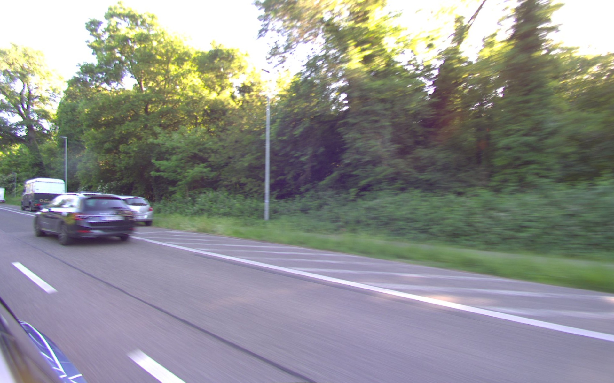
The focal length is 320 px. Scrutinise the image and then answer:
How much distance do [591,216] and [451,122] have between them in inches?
669

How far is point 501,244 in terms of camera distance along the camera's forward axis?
1034 cm

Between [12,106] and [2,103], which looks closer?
[12,106]

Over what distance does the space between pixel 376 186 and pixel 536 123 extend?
7.50 meters

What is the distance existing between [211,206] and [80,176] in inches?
919

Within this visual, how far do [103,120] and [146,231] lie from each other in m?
28.2

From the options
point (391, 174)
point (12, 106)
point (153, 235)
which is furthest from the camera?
point (12, 106)

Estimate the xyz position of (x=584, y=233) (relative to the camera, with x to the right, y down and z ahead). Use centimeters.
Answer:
(828, 124, 935)

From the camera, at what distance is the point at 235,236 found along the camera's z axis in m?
12.7

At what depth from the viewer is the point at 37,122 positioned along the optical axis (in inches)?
2127

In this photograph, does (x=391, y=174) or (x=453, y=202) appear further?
(x=391, y=174)

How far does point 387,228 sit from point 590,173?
9.27 m

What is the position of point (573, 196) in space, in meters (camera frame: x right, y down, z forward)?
(9.32, 0.20, 10.95)

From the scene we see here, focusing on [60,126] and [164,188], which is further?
[60,126]

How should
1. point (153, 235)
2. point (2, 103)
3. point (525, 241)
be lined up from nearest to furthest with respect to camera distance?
point (153, 235) → point (525, 241) → point (2, 103)

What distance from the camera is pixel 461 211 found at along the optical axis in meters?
11.2

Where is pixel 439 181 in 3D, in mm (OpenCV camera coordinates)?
(7074, -428, 16492)

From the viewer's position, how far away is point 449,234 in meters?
11.5

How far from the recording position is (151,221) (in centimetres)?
886

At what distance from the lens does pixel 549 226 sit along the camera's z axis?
390 inches

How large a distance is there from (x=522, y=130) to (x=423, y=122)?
40.2 feet

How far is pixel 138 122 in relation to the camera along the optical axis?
1121 inches

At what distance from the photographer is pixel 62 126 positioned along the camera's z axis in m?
44.8
